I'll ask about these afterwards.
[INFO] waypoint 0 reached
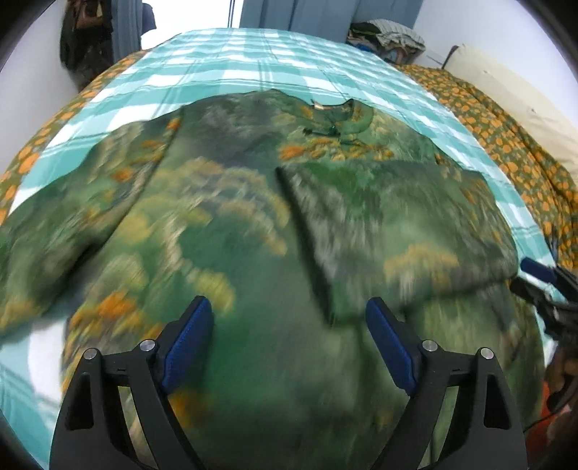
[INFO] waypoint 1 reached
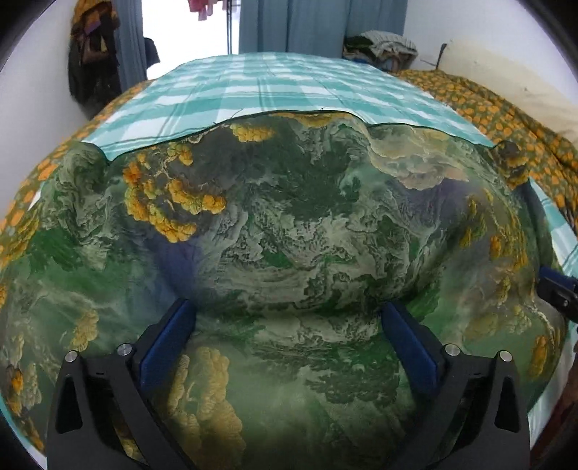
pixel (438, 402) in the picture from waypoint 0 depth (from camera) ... 0.040 metres.
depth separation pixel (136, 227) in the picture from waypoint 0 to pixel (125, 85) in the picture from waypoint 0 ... 0.185 metres.
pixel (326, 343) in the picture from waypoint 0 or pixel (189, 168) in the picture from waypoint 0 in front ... Pixel (326, 343) in the picture from waypoint 0.
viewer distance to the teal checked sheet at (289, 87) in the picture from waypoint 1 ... 0.441 metres.
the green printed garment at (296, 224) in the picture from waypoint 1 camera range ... 0.124 metres.
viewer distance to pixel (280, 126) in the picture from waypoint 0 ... 0.220 metres.
